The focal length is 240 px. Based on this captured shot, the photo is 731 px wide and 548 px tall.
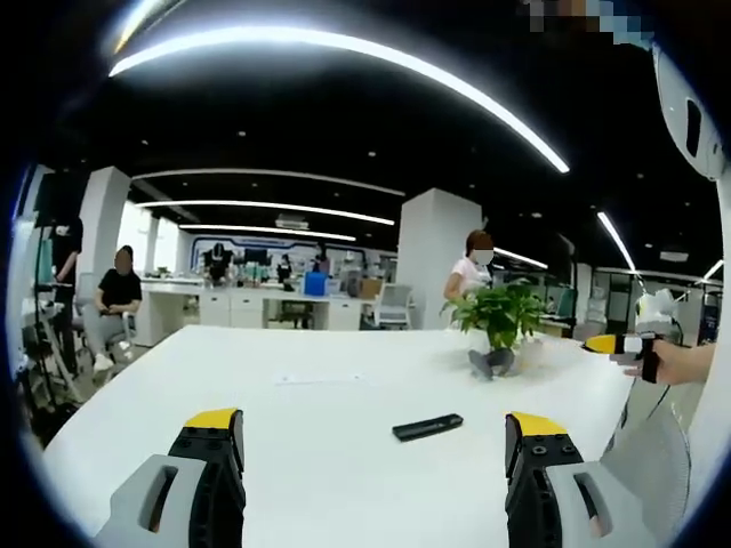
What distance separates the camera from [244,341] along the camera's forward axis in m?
0.831

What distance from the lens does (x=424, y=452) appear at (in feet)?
1.113

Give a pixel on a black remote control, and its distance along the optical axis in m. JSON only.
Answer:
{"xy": [428, 428], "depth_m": 0.395}

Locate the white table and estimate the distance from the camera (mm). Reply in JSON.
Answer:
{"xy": [320, 400], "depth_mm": 498}

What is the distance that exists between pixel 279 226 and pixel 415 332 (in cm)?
468.4

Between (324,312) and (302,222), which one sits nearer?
(324,312)

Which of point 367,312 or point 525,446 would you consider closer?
point 525,446

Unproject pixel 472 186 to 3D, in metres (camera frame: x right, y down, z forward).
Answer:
(1.332, -1.518, 2.987)

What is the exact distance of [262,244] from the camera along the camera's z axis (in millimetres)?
4920

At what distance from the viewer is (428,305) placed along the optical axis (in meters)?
3.301

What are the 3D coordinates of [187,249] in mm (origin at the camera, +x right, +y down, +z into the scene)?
(-4603, -1085, 4446)

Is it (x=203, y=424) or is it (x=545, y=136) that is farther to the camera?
(x=545, y=136)

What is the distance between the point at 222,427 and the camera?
77mm

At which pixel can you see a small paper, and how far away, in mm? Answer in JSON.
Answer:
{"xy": [305, 378], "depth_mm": 602}

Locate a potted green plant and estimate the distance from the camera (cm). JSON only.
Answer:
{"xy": [498, 317], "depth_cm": 75.2}

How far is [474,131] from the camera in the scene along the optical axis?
1802 millimetres

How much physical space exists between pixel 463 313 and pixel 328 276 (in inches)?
116.95

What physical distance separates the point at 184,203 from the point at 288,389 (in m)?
5.415

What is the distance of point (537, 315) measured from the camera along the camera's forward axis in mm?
711

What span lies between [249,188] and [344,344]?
13.021ft

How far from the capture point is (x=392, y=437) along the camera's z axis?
0.383 meters
